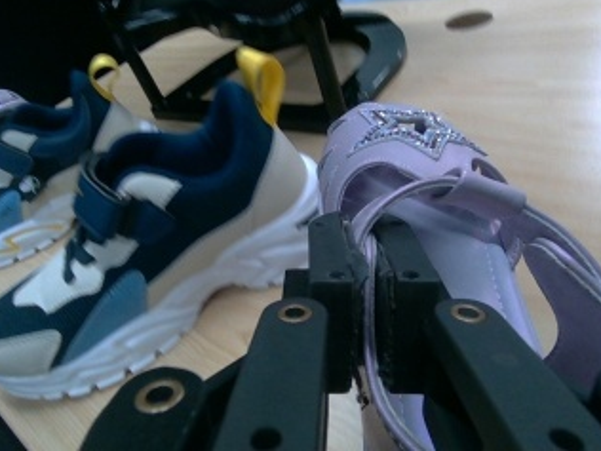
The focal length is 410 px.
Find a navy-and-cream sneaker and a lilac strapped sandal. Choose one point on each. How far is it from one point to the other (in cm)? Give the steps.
Navy-and-cream sneaker: pixel (196, 200), depth ~ 20.0 cm
Lilac strapped sandal: pixel (404, 170), depth ~ 11.0 cm
Offset across the image ~ 8.2 cm
Depth offset = 20.0 - 11.0 = 9.0 cm
Straight-line distance = sqrt(offset across the image**2 + depth offset**2) = sqrt(8.2**2 + 9.0**2) = 12.2 cm
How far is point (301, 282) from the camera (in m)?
0.090
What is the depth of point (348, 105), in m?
0.359
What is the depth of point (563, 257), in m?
0.106
